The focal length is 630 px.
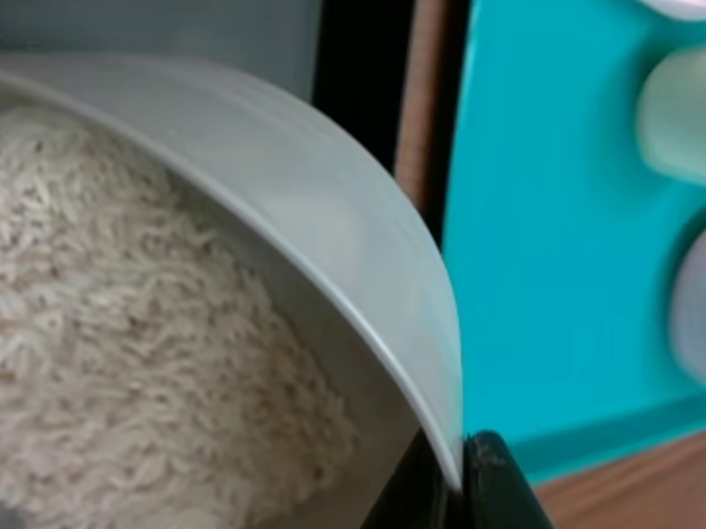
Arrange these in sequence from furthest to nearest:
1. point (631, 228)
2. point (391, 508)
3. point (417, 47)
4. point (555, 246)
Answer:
point (631, 228), point (555, 246), point (417, 47), point (391, 508)

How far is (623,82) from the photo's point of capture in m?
0.273

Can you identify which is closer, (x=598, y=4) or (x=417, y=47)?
(x=417, y=47)

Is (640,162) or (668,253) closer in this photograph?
(640,162)

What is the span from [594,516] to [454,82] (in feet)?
0.852

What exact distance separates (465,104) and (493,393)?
0.130 metres

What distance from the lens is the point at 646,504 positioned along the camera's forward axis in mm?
371

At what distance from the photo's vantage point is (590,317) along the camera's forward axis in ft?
0.987

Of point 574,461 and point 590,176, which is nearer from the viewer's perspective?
point 590,176

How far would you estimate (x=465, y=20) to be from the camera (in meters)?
0.229

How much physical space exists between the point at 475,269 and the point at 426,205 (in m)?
0.037

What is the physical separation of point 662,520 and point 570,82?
293 mm

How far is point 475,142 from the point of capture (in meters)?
0.242

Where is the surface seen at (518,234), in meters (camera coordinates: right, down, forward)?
(0.071, -0.013, 0.266)

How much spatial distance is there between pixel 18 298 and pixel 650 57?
0.273m

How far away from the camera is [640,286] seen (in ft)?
1.029

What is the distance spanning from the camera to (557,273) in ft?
0.926

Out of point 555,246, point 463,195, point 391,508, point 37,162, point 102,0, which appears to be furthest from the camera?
point 555,246

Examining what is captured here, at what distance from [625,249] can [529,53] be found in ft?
0.382

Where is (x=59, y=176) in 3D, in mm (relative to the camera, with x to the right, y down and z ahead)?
(-50, -16, 119)

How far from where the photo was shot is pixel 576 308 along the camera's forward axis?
11.56 inches

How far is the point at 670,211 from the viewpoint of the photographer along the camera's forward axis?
31.1cm

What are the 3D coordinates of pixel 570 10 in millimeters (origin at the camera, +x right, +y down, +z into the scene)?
(91, -107, 249)
